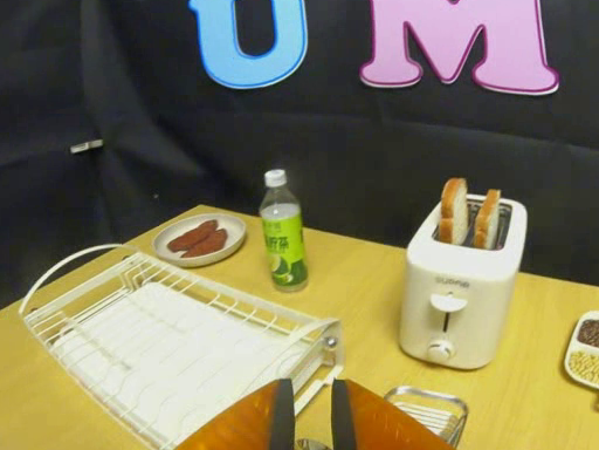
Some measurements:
Depth check: is the white toaster at (461, 293) in front of the green bottle at (283, 234) from the camera's point of view?
Answer:
Yes
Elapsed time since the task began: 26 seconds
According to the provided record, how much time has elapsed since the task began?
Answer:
A total of 26 seconds has elapsed since the task began.
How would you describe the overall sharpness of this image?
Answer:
The image is somewhat soft, with fine details lacking crispness.
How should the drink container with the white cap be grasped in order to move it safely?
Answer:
Upright, gently around its body
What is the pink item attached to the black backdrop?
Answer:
A letter M
